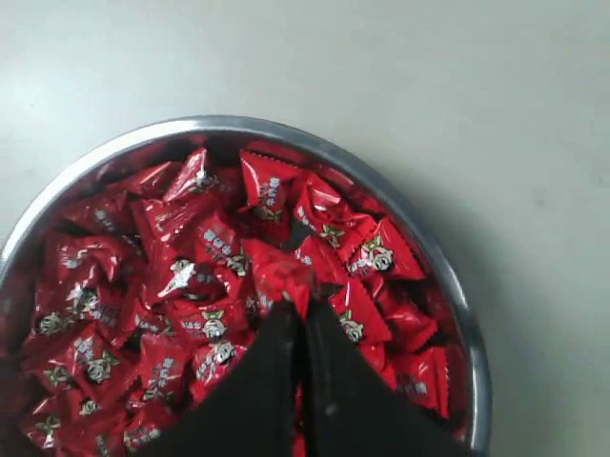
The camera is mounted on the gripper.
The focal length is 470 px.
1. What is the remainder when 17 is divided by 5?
The remainder when 17 is divided by 5 is 2.
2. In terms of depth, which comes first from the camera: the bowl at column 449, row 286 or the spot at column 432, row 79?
bowl at column 449, row 286
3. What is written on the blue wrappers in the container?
The wrappers in the container are red, not blue.
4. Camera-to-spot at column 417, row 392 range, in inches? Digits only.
7.9
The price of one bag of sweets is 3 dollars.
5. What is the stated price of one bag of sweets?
The stated price of one bag of sweets is 3 dollars.
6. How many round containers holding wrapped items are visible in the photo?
One
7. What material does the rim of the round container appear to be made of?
Metal
